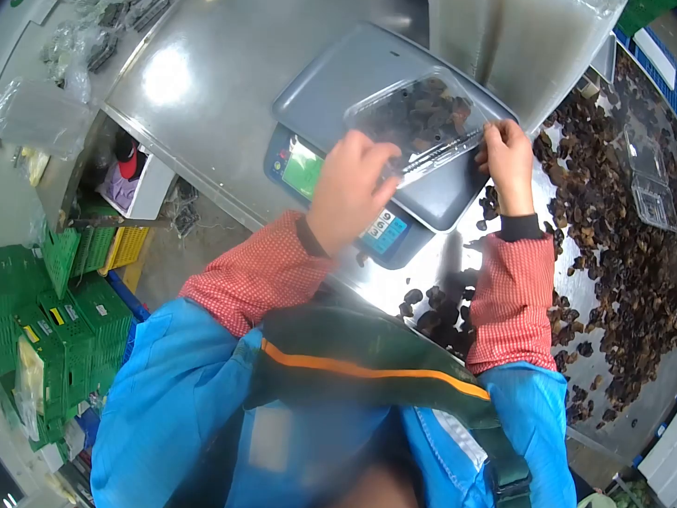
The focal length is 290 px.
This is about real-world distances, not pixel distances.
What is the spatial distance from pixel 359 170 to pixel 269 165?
25.7 cm

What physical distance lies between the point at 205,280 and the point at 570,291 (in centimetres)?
66.7

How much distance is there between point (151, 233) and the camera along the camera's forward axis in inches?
54.02

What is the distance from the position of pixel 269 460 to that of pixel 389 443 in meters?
0.085

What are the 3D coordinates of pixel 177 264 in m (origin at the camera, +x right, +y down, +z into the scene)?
(-0.868, 0.049, 1.361)

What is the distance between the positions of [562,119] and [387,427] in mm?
661

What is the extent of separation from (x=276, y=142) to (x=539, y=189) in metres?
0.522

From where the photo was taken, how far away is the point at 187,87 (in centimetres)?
54.7

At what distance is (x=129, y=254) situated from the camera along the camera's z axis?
1284 mm

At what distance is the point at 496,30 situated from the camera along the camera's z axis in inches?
10.43

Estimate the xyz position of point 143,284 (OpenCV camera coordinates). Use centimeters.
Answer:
(-115.0, 16.7, 138.9)

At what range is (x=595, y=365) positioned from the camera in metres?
0.443

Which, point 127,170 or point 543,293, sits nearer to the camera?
point 543,293

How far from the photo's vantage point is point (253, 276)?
0.977 feet

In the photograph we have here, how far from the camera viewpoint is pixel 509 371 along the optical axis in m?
0.264

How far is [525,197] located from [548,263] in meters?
0.082

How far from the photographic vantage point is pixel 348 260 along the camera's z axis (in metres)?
0.538

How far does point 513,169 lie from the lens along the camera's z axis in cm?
27.7

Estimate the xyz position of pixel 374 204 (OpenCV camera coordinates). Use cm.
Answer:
(4.1, -5.6, 31.9)
